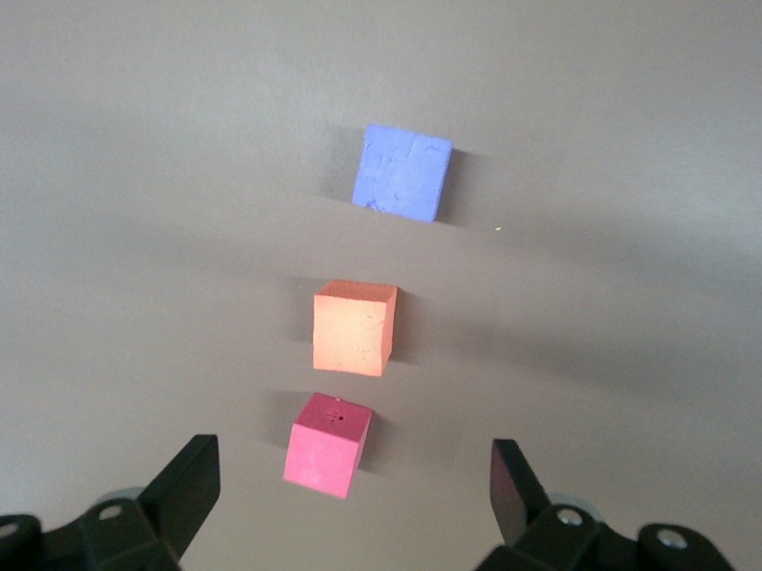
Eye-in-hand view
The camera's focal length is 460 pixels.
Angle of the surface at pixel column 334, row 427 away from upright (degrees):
2
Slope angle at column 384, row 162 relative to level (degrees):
1
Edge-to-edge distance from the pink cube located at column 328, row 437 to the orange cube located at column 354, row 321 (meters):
0.05
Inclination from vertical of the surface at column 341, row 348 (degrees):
87
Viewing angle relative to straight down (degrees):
16
